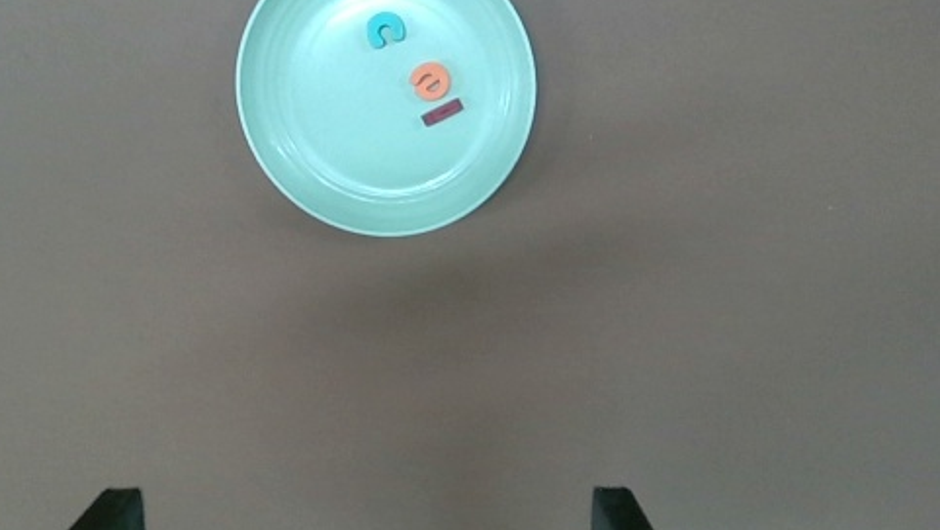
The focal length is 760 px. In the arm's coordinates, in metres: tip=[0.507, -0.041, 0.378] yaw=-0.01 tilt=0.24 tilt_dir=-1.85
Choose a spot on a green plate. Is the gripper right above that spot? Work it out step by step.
Green plate: pixel (384, 151)
Going straight down, the gripper lands at: (437, 137)
Gap right in the image ≈ -0.037 m
Gap up in the image ≈ -0.010 m
Image right, in the arm's axes = (cos(yaw), sin(yaw)) = (cos(-0.01), sin(-0.01)) = (1.000, -0.010)
Image up, in the arm's axes = (-sin(yaw), cos(yaw)) = (0.010, 1.000)
Move = gap right × image right + gap up × image up = -0.037 × (1.000, -0.010) + (-0.010) × (0.010, 1.000) = (-0.037, -0.010) m
New position = tip + move = (0.507, -0.041) + (-0.037, -0.010) = (0.470, -0.051) m
Length of the move = √((-0.037)² + (-0.010)²) = 0.038 m
Lined up (within 0.02 m)? 0.038 ≥ 0.02, so no
